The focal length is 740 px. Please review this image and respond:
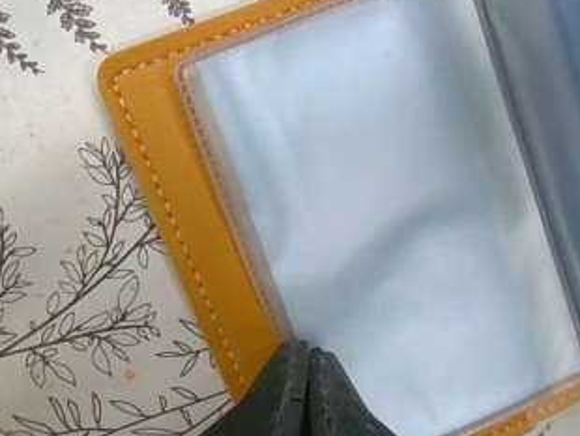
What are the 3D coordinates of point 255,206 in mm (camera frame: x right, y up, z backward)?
(-7, 2, -146)

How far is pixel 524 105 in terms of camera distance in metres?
0.15

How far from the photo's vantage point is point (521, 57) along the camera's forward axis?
6.02 inches

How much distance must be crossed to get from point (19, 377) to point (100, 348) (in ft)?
0.05

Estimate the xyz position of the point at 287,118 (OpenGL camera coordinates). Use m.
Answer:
(0.000, 0.019, -0.146)

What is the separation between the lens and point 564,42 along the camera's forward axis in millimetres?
152

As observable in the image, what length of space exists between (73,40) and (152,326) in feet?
0.18

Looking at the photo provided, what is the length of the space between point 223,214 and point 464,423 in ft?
0.23

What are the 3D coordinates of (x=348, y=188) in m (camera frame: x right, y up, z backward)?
(0.012, 0.006, -0.149)

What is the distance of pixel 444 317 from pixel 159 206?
2.51 inches

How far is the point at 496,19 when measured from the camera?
0.15m

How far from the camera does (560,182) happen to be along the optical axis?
0.16 meters

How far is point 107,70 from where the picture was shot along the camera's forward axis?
14.1cm

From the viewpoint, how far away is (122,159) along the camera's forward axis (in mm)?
143

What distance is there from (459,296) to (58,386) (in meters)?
0.08

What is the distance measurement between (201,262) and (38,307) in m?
0.03

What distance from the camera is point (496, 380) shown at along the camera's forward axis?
0.520 ft

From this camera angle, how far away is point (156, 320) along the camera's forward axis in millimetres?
146
